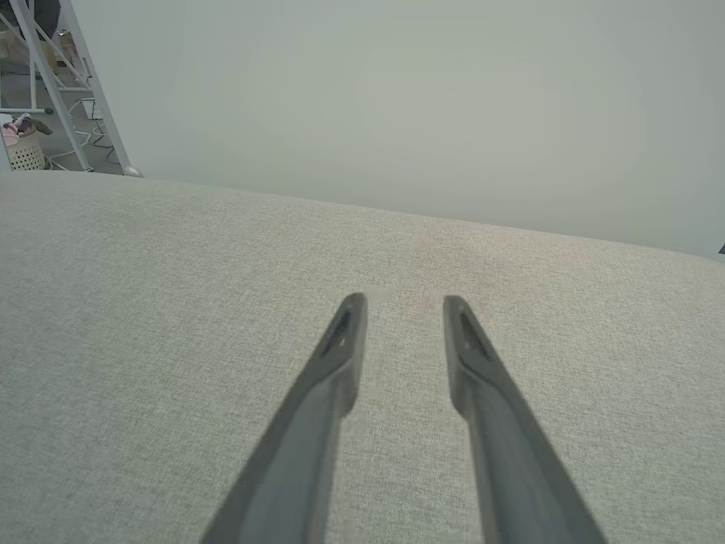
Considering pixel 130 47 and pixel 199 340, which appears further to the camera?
pixel 130 47

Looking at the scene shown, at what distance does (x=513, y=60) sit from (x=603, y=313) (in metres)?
0.37

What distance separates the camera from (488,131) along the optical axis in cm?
55.2

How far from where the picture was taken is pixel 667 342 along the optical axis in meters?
0.28

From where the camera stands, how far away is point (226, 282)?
1.080ft

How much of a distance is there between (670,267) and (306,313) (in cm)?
39.3

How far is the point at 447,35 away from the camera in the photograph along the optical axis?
0.49 meters

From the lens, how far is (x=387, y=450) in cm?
21.6

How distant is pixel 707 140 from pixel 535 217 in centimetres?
25.2

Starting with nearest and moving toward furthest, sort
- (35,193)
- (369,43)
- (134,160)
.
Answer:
(35,193), (369,43), (134,160)

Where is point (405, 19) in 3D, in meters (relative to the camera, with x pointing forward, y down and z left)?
(0.499, -0.347, -0.060)

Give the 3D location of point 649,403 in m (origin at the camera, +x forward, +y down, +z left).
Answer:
(0.239, 0.091, -0.198)

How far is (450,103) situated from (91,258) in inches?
19.28

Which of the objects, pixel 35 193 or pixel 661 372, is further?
pixel 35 193

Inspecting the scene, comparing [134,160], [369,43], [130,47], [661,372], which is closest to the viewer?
[661,372]

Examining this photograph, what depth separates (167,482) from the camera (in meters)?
0.21

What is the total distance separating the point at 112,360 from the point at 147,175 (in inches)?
27.01

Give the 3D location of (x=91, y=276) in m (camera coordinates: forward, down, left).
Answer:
(0.335, 0.004, 0.234)

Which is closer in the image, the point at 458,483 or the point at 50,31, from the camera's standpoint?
the point at 458,483

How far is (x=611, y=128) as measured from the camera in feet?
1.63

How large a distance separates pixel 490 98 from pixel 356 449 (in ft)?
1.67

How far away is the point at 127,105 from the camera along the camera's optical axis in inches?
28.77

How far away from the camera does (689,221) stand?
1.763 ft
